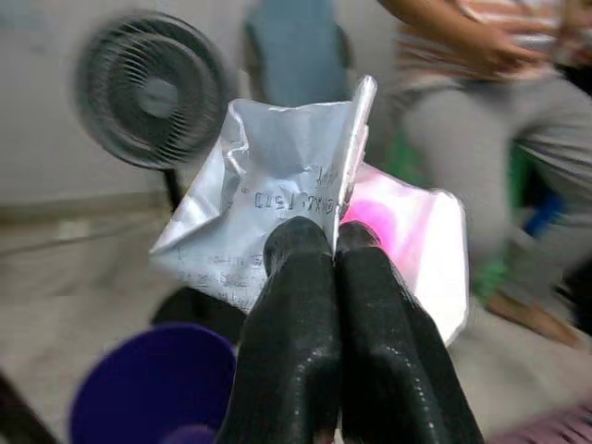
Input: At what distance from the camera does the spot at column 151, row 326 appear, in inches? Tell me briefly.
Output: 42.6 inches from the camera.
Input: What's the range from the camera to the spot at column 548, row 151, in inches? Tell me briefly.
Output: Looks like 34.5 inches.
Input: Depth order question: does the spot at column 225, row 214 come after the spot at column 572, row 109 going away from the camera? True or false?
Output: false
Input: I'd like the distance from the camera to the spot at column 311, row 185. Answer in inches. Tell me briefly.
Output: I'd estimate 4.8 inches.
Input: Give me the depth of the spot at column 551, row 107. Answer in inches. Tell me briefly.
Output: The depth is 34.0 inches.
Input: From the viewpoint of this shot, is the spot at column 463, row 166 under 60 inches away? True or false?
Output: true
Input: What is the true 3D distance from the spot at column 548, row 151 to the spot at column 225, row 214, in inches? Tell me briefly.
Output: It's about 38.6 inches.
